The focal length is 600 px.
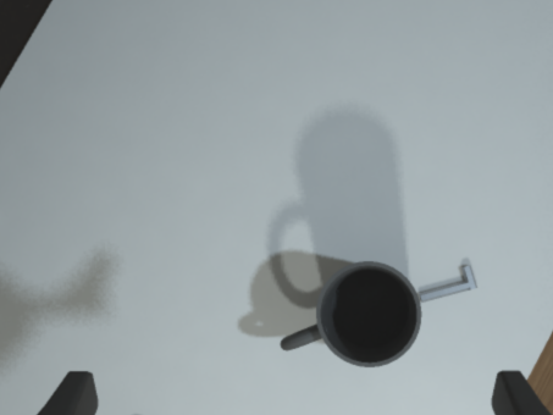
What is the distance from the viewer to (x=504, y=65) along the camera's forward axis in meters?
0.52

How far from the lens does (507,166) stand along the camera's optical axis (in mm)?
509

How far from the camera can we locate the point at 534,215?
50.0 cm

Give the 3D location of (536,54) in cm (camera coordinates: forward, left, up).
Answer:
(51.7, -22.7, 13.4)

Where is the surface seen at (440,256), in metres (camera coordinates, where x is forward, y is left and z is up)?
(0.508, -0.140, -0.042)

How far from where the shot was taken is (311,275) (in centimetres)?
52.4

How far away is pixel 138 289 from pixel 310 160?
0.19 m

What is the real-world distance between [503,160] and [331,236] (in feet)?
0.53

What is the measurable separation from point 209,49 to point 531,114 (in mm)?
295

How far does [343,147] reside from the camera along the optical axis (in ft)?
1.75

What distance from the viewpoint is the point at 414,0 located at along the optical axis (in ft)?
1.78

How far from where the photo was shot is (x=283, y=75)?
0.55 metres

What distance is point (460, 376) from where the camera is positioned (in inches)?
19.40

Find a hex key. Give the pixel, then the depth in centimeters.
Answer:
(452,288), 49.6 centimeters

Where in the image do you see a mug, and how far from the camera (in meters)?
(364,315), 0.508 meters
